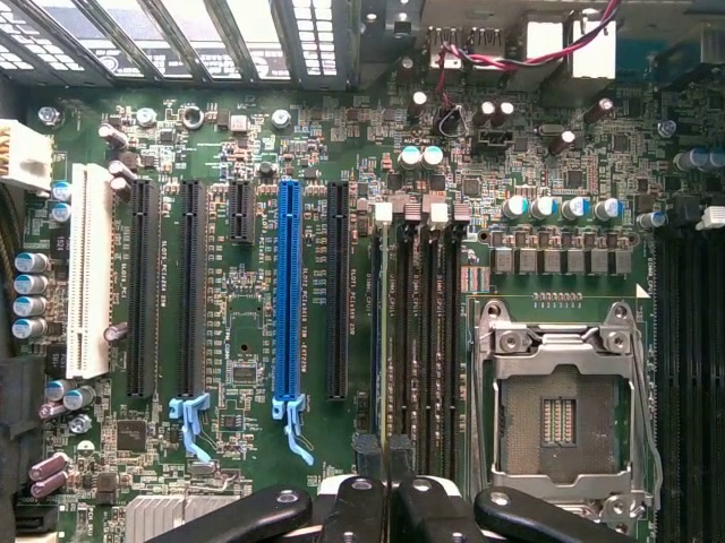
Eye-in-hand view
**Question:** Let me know the depth of point (629,267). Reply in plain English.
**Answer:** Point (629,267) has a depth from the camera of 0.189 m.

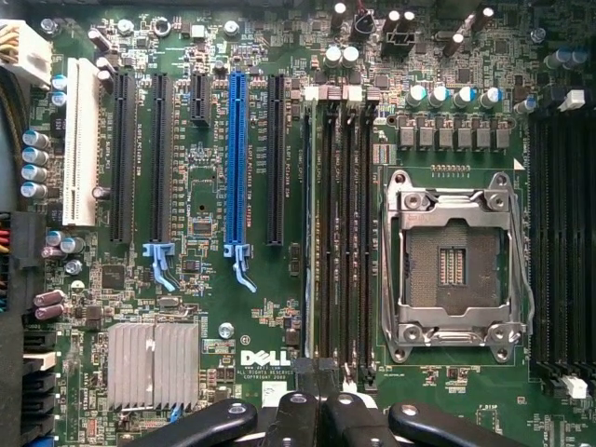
**Question:** Let me know the depth of point (444,226). Reply in plain English.
**Answer:** Point (444,226) has a depth from the camera of 0.196 m.

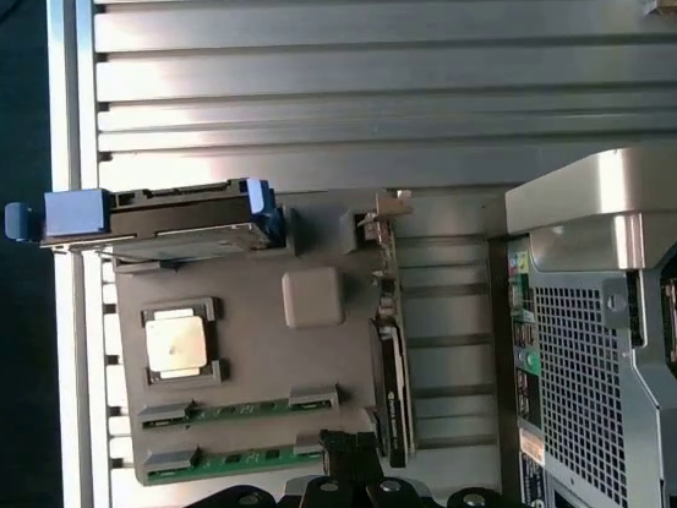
**Question:** Let me know the depth of point (512,25). Reply in plain English.
**Answer:** Point (512,25) has a depth from the camera of 0.399 m.

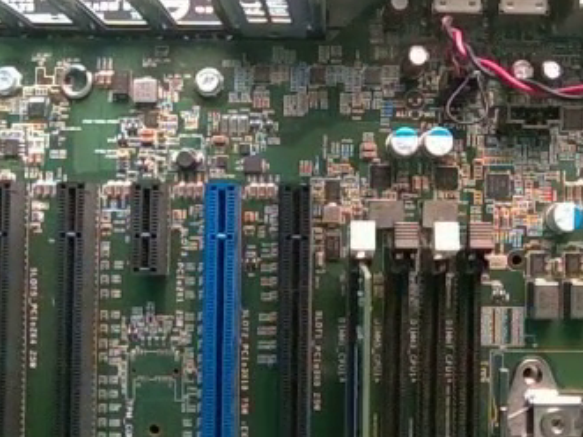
**Question:** Let me know the depth of point (154,302). Reply in plain English.
**Answer:** Point (154,302) has a depth from the camera of 0.201 m.

